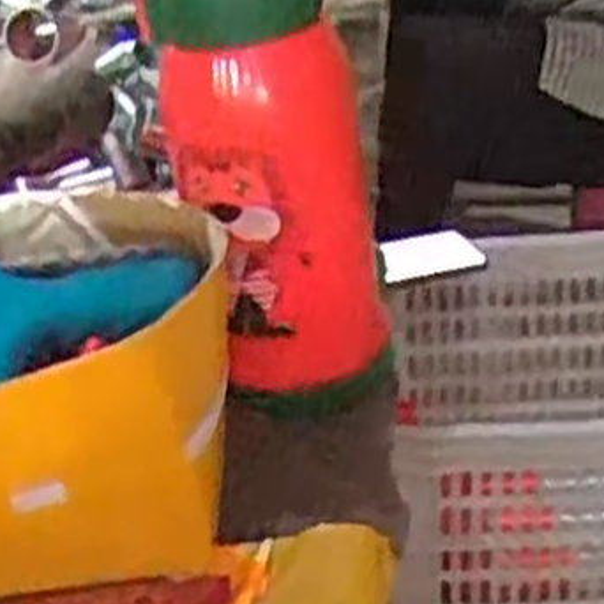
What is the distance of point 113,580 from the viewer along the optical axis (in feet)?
1.70

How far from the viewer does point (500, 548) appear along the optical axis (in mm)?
1197

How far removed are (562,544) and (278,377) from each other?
0.68m

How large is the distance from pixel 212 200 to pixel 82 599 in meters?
0.17

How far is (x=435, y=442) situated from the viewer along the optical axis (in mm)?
1092

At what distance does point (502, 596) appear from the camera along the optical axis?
1.21 meters

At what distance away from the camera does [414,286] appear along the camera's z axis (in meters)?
1.39

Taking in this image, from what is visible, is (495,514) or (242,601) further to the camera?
(495,514)

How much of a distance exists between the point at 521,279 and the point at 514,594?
0.34m

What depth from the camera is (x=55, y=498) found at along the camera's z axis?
0.49 m

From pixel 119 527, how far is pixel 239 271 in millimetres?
126

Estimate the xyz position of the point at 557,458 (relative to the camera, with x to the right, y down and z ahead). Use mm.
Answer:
(206, 127, 1138)

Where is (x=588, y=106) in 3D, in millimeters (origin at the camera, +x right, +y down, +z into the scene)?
(328, -223, 1631)

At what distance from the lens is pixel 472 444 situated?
110.7 centimetres

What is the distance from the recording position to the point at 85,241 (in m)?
0.59

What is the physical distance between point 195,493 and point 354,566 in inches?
2.51

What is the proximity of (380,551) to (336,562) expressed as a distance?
0.057 ft

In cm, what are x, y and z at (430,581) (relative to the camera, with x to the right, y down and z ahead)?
(10.9, 23.8, 118.4)

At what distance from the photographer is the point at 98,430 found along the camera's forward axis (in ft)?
1.56
